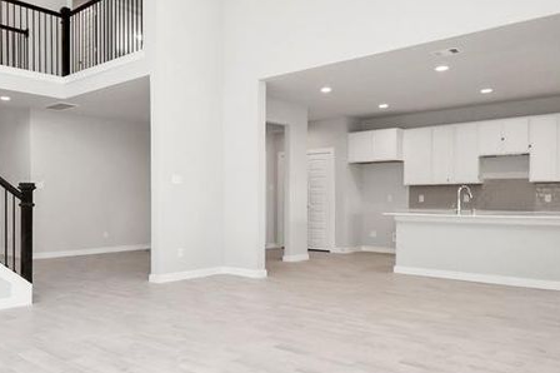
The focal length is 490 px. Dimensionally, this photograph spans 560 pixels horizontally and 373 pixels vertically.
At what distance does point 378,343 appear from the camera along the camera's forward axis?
3.74m

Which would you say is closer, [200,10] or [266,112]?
[200,10]

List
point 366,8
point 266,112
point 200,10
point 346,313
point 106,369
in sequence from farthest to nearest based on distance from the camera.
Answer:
point 266,112
point 200,10
point 366,8
point 346,313
point 106,369

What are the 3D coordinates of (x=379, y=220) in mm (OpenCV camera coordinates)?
(1994, 742, 10718)

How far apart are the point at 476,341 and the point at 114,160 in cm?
784

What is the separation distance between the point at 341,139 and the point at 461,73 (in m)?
3.73

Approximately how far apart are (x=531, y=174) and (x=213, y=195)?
5391 millimetres

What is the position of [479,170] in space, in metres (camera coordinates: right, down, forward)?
(3.46, -0.25, 9.44)

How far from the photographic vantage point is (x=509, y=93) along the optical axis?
8.69 m

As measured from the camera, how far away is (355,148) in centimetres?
1045

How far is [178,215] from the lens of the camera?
649 cm

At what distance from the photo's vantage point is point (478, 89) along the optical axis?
8.29 meters

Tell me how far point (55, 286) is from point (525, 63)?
6538 millimetres

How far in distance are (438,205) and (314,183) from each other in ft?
7.98

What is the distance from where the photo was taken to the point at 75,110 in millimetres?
8890

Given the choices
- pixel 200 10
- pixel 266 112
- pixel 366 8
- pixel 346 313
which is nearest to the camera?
pixel 346 313

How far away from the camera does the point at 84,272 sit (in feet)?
22.9

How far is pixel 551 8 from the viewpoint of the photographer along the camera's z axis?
15.7ft

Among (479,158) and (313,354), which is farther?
(479,158)

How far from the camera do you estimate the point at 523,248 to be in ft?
22.2

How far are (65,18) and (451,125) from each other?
708 centimetres

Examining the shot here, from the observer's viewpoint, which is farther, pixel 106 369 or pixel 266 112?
pixel 266 112

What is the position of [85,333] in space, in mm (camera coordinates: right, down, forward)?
(-1563, 1179, 3723)
